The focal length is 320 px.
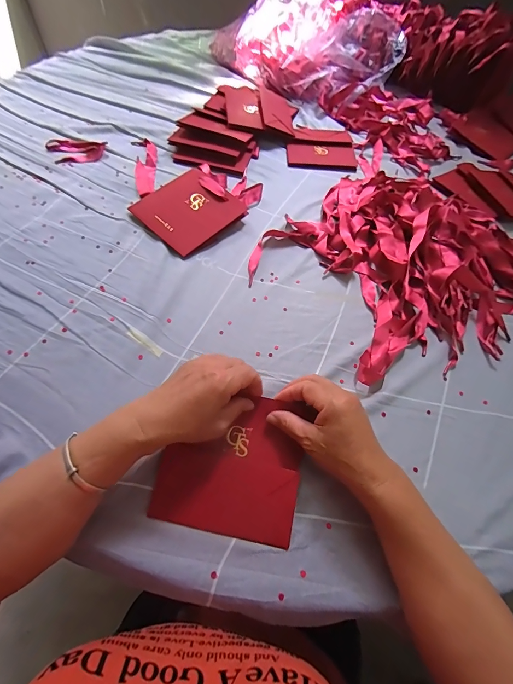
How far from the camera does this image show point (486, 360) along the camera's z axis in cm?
43.6

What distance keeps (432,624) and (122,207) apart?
643 mm

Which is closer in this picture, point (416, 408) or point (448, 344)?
point (416, 408)

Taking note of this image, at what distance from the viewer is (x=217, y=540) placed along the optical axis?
0.996 feet

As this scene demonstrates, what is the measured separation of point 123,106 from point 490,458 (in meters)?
0.959

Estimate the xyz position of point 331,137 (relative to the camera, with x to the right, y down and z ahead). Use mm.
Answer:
(164, -446, 693)

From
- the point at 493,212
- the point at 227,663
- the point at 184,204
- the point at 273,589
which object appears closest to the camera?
the point at 227,663

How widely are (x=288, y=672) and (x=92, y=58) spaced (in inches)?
50.13

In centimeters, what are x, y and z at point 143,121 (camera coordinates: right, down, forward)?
(-24.8, -48.4, 69.9)

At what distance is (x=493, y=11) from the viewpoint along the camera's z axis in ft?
2.461

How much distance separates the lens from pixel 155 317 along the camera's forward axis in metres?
0.424

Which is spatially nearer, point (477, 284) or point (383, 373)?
point (383, 373)

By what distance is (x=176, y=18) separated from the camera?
1252 mm

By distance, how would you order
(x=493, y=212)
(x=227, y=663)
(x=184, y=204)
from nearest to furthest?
(x=227, y=663) < (x=184, y=204) < (x=493, y=212)

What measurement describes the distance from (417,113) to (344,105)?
0.193m

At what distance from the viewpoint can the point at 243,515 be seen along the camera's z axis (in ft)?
0.994

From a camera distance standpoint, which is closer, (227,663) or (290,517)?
(227,663)

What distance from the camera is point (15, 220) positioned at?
0.502 m

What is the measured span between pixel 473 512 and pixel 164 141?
79.5 centimetres

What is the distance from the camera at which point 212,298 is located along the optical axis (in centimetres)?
45.1

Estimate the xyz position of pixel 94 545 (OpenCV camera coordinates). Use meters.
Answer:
(-0.148, 0.187, 0.292)

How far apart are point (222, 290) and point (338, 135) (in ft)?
1.642

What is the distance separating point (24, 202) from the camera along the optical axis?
52.7 cm
